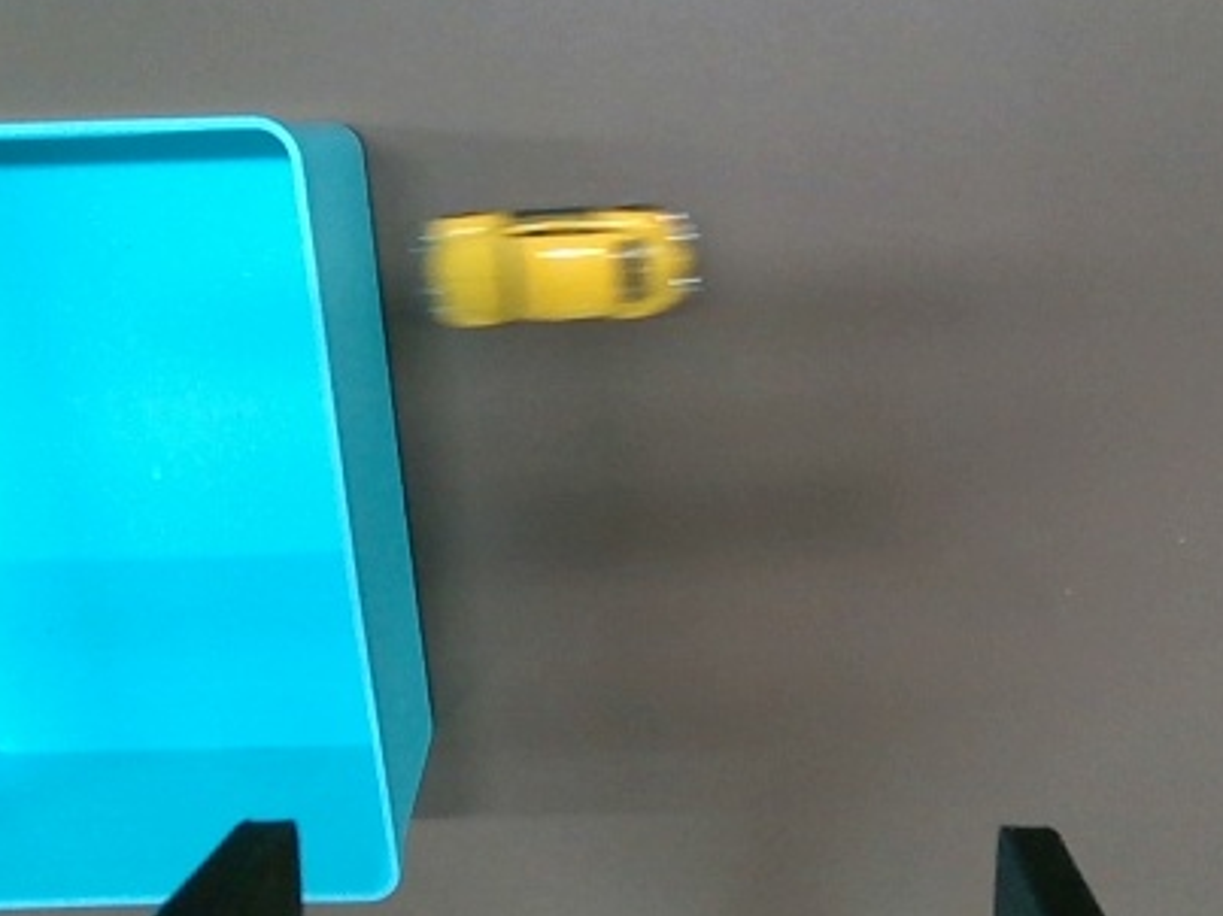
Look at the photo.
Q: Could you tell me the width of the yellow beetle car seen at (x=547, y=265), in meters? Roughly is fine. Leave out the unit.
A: 0.05
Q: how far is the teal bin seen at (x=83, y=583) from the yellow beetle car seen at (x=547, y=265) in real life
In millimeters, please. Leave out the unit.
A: 280
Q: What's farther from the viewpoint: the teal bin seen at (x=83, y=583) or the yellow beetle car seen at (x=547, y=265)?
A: teal bin
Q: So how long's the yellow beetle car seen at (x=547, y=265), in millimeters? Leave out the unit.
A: 113
